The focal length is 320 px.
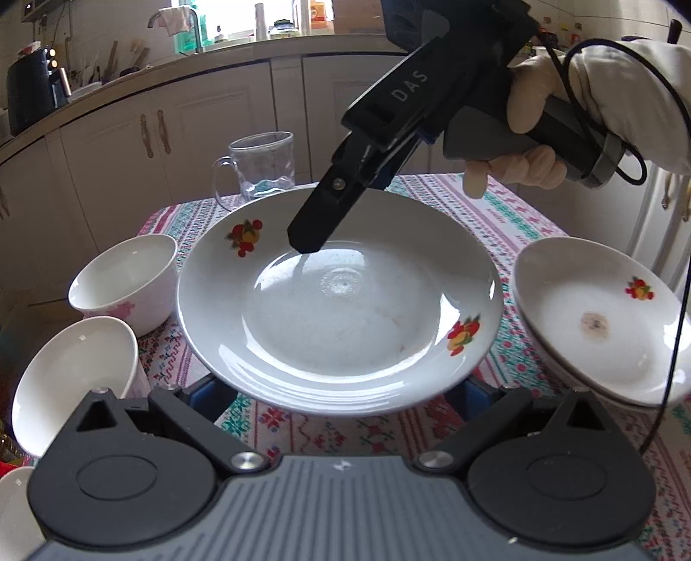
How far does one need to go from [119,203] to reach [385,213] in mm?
1033

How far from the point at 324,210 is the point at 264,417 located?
0.404ft

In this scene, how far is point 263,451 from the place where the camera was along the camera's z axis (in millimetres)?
160

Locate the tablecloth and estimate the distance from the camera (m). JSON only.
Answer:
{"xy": [510, 225], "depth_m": 0.344}

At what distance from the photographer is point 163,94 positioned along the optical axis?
2.251 ft

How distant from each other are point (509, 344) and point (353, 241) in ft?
0.437

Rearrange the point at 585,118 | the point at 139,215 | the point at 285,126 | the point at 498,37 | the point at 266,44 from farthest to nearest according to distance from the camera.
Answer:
the point at 139,215, the point at 285,126, the point at 266,44, the point at 585,118, the point at 498,37

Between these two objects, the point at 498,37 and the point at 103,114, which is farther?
the point at 103,114

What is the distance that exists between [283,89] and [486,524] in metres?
0.953

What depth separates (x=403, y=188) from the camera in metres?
0.440

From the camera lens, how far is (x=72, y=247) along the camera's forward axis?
89.8cm

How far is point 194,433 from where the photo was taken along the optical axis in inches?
2.63

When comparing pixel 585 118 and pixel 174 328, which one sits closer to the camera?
pixel 585 118

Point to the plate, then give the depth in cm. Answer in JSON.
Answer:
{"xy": [341, 302], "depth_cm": 18.4}

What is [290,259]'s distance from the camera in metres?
0.209

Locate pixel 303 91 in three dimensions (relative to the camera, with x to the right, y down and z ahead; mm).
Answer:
(-108, -556, 768)

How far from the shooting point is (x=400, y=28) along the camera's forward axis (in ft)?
0.508

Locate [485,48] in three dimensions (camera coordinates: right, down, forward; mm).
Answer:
(70, -119, 112)

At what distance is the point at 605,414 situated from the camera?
0.063m
